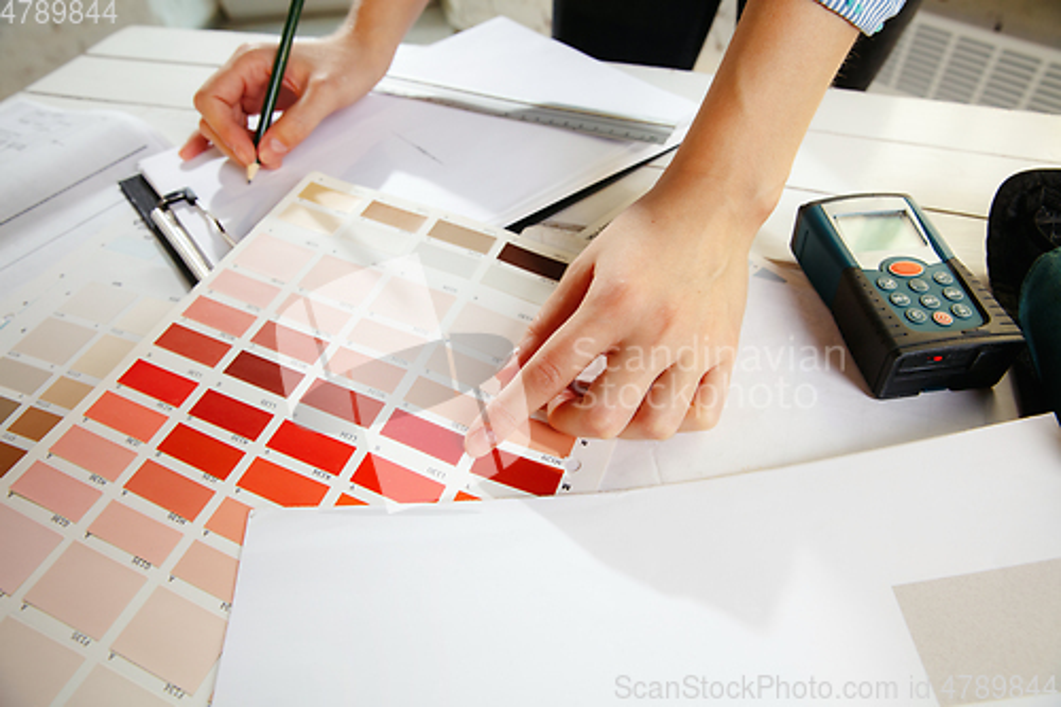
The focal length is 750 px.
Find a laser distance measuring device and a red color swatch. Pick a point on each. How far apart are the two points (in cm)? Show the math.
Laser distance measuring device: at (902, 296), depth ~ 37.7 cm
Red color swatch: at (518, 472), depth ~ 34.6 cm
Gap in the image plane ~ 21.1 cm
Depth gap = 37.7 - 34.6 = 3.1 cm
Total distance = sqrt(gap in the image plane**2 + depth gap**2) = sqrt(21.1**2 + 3.1**2) = 21.3 cm
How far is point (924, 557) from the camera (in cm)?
31.4
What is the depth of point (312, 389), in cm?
37.0
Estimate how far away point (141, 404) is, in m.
0.363
